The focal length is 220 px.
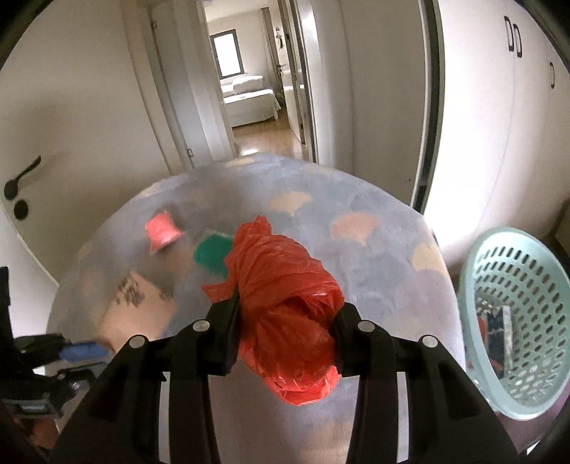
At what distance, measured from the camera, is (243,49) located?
335.0 centimetres

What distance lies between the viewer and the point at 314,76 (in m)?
0.748

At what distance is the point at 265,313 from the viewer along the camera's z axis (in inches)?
3.37

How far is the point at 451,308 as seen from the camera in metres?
0.139

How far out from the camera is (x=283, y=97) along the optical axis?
333.7 centimetres

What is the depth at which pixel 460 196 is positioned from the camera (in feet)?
1.576

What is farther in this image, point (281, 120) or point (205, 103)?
point (281, 120)

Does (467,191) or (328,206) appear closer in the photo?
(328,206)

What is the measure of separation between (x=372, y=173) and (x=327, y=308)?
85.2 centimetres

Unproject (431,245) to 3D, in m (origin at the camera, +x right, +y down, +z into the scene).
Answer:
(0.152, 0.014, 0.191)

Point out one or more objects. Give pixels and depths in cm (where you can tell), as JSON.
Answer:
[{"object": "bed", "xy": [374, 257], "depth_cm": 19.5}, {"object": "crumpled red plastic bag", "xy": [285, 303], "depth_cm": 8.8}, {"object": "pale green plastic basket", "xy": [513, 321]}]

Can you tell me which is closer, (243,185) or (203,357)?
(203,357)

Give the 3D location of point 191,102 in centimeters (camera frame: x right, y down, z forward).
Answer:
(-90.6, -125.3, 171.4)

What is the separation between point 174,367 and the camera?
0.053 m

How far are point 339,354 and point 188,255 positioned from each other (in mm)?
211

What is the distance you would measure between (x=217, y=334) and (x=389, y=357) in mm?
62

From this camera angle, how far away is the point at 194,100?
5.624 ft

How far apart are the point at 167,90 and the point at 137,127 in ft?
4.307
